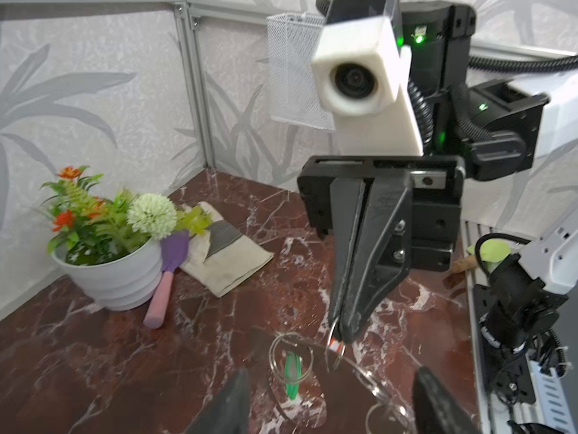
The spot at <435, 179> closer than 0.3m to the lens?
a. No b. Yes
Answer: b
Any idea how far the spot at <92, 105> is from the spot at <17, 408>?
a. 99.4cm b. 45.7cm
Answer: b
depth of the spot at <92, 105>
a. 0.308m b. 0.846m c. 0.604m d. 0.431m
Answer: c
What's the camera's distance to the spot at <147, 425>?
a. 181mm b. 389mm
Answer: b
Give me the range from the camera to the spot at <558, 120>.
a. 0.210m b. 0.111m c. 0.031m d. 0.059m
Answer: a
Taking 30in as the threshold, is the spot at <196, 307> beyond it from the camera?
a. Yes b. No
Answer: b
